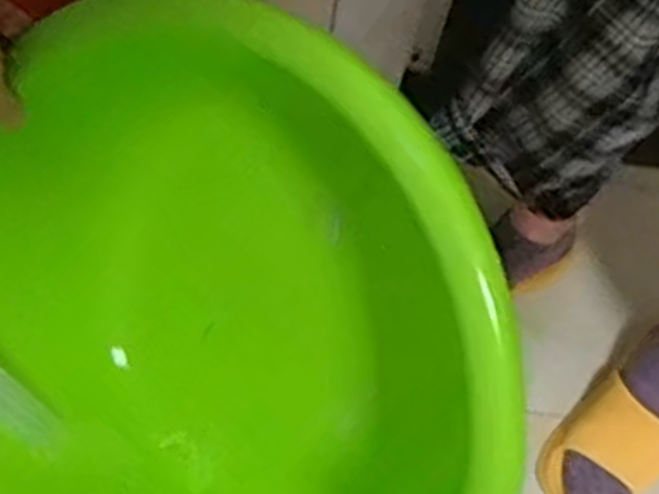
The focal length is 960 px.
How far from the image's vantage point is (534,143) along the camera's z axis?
0.87 m

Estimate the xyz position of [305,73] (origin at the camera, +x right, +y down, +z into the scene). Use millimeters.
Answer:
(-14, -94, 526)

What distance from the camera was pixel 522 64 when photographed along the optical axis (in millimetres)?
812

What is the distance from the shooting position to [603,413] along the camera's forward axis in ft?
3.43

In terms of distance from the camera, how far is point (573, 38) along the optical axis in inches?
29.88

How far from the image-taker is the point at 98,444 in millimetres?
724

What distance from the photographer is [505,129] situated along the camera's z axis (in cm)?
87.7

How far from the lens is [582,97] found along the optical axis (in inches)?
31.35

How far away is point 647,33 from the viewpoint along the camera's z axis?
0.71m

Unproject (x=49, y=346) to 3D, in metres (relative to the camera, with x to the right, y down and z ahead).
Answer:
(-0.217, 0.077, 0.718)

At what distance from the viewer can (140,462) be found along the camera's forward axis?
2.420 feet

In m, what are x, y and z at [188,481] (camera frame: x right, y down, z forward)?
(-0.112, 0.186, 0.744)
